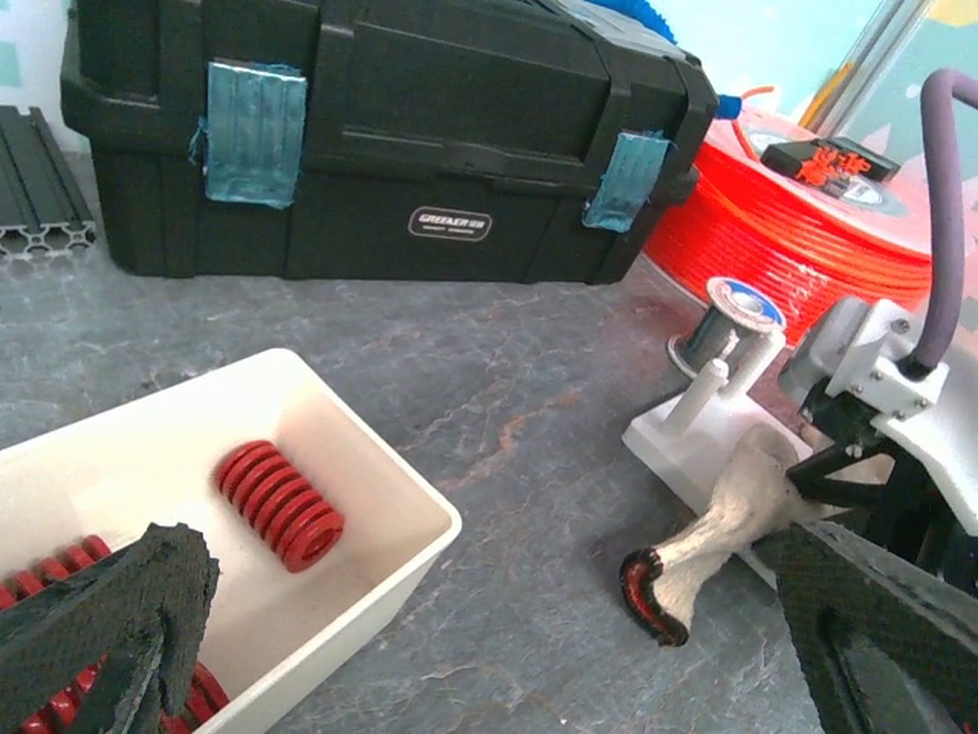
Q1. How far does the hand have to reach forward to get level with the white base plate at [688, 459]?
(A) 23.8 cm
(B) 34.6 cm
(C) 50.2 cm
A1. (A)

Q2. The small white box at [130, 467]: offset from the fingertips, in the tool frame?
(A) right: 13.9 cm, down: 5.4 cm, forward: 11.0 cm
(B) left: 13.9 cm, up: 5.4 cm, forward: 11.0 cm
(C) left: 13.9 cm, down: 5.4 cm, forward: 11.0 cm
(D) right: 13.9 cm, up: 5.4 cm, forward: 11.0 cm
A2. (C)

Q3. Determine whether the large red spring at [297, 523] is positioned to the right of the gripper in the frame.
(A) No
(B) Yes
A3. (A)

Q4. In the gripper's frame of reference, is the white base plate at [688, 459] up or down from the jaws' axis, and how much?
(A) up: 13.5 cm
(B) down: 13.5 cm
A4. (B)

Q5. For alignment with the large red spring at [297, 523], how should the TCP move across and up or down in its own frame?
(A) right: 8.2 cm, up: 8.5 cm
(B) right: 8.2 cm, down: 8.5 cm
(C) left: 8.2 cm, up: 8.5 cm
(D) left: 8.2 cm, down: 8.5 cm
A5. (D)

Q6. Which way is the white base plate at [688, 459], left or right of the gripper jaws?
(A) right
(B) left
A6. (A)

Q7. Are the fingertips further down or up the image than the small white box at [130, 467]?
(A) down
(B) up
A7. (A)

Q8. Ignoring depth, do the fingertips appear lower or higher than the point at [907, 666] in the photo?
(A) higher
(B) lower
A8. (A)

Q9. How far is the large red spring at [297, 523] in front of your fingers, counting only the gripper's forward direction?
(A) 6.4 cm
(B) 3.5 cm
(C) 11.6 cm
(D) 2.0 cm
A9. (C)

